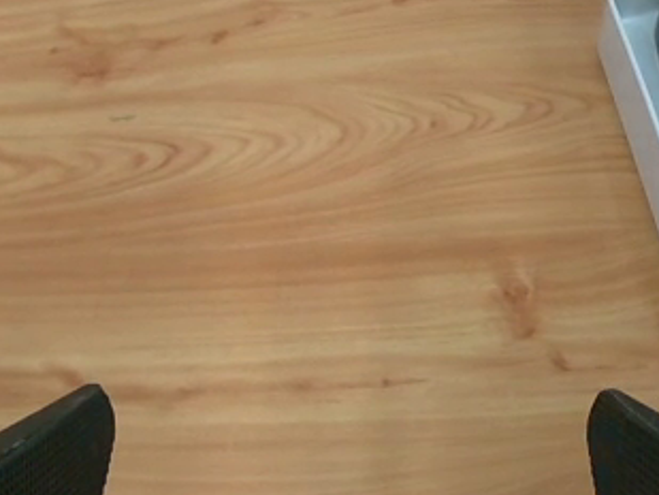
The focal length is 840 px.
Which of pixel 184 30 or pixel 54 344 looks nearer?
pixel 54 344

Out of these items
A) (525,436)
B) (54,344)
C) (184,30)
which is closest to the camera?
(525,436)

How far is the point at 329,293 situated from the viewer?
0.386m

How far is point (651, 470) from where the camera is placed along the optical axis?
11.6cm

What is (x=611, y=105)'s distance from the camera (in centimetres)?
39.5

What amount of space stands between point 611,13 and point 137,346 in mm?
263

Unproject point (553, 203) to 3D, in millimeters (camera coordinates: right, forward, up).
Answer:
(103, 383, 20)

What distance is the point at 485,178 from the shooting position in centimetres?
39.3

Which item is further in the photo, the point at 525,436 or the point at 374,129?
the point at 374,129

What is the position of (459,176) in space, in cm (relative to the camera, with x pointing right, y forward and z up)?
(6.2, 39.5, 3.3)

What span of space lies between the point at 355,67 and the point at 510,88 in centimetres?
7.8

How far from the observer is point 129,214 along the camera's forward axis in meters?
0.417

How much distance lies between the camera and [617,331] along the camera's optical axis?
1.173 ft

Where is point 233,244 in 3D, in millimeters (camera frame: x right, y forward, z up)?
(-46, 402, 1)

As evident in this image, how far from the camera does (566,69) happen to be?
406mm

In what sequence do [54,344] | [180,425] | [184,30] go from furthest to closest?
[184,30] > [54,344] > [180,425]

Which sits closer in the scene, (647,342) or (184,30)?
(647,342)

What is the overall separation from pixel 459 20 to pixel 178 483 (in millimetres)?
263

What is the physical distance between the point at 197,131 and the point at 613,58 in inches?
8.01

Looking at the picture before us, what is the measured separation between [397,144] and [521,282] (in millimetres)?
91

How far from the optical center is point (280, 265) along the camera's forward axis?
0.395m

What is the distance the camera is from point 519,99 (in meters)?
0.404

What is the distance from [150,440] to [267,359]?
0.211 ft
